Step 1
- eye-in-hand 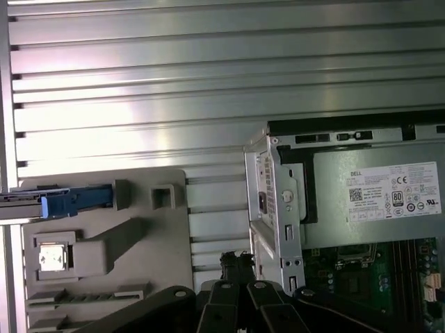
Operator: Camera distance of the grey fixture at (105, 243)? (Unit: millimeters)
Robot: 228 millimetres
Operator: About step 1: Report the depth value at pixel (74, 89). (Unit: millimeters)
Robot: 369 millimetres
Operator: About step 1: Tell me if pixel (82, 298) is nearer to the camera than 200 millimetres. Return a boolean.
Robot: False
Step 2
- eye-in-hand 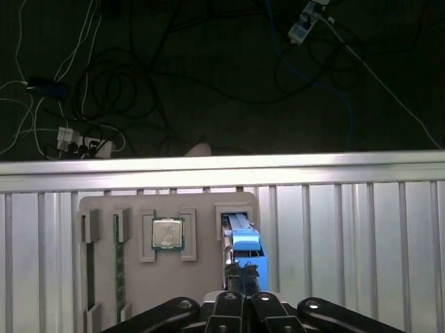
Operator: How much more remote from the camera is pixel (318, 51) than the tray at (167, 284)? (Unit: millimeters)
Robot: 843 millimetres
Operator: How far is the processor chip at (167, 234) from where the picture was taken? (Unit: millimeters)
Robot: 307 millimetres
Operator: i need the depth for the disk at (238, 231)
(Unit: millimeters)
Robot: 186 millimetres
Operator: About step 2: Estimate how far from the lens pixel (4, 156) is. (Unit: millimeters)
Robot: 1147 millimetres
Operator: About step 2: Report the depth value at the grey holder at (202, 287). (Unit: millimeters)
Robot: 318 millimetres
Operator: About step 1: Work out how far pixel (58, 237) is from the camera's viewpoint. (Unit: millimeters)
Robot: 348 millimetres
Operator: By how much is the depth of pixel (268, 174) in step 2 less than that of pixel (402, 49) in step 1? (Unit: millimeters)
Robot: 53 millimetres
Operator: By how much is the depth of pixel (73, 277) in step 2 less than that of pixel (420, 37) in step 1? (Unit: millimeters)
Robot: 61 millimetres
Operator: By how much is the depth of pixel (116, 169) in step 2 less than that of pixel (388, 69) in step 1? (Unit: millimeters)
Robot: 55 millimetres
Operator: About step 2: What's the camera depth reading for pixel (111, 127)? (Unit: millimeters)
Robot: 1144 millimetres
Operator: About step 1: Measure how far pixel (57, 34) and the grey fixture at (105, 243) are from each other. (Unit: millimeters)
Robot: 310 millimetres
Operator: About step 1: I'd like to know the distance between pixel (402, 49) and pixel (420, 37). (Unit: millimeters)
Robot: 31 millimetres
